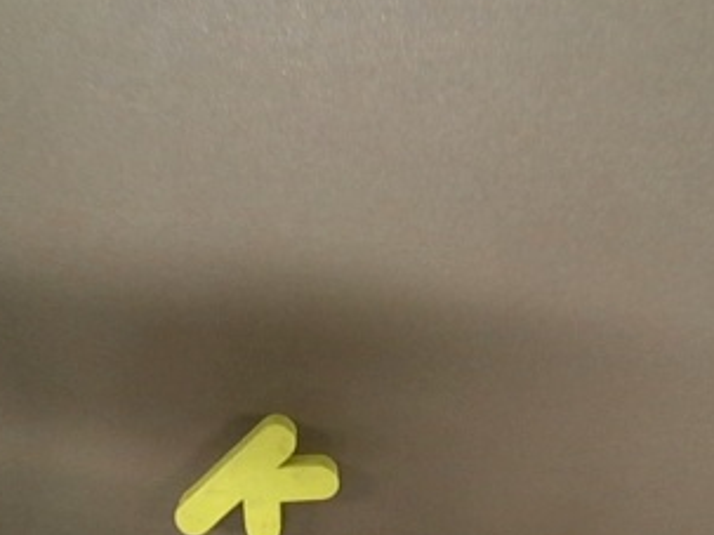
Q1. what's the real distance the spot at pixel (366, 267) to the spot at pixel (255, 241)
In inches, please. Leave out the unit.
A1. 1.0

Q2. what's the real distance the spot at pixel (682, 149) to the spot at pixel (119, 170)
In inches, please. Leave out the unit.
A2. 4.8

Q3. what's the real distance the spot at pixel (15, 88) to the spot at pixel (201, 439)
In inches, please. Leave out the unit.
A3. 3.4

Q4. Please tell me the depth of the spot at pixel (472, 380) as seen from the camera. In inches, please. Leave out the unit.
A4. 8.1

